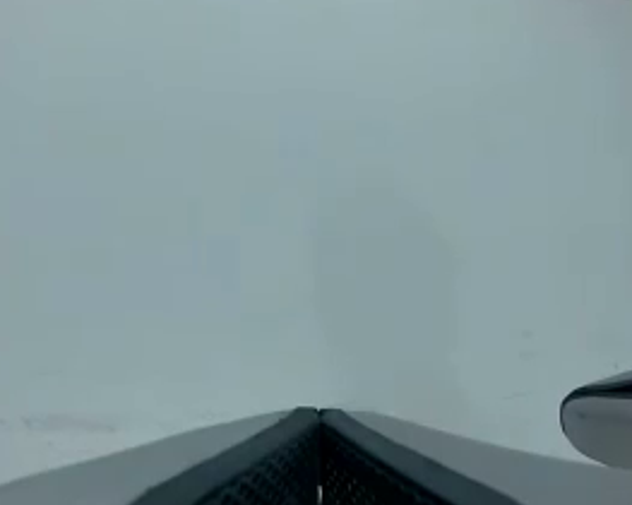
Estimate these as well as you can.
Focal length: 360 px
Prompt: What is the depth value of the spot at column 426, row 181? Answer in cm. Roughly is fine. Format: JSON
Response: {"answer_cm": 55}

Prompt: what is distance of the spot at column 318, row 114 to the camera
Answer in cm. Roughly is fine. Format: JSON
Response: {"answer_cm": 55}

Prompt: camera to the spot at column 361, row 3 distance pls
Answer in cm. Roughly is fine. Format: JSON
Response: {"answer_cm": 63}

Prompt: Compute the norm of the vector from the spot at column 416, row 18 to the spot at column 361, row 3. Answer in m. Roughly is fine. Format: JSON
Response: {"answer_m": 0.12}

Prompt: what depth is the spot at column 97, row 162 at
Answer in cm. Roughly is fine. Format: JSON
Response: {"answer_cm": 48}

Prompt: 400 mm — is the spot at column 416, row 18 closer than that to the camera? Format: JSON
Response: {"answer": false}

